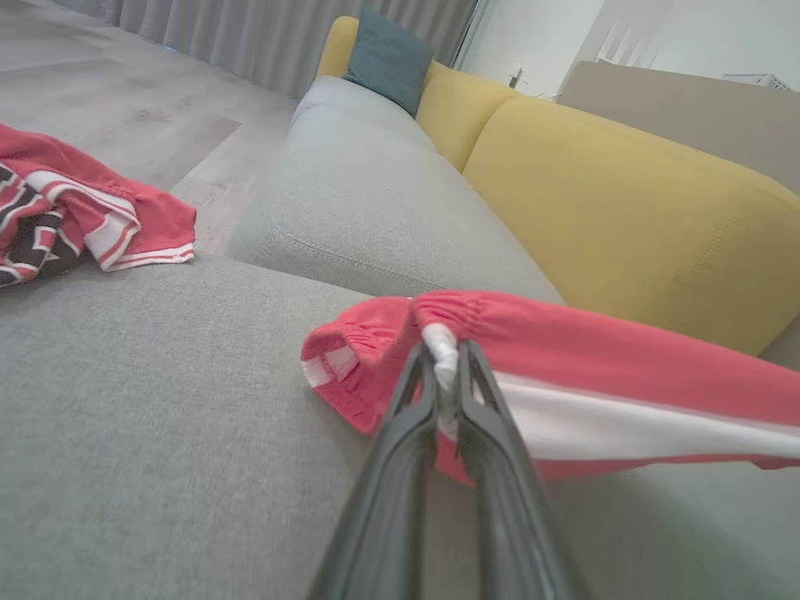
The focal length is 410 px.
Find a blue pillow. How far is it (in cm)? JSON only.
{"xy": [390, 53], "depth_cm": 231.5}
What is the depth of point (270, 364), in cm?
25.1
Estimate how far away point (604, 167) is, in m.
0.835
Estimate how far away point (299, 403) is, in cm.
23.5
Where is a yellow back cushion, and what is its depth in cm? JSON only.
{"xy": [644, 209], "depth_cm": 71.0}
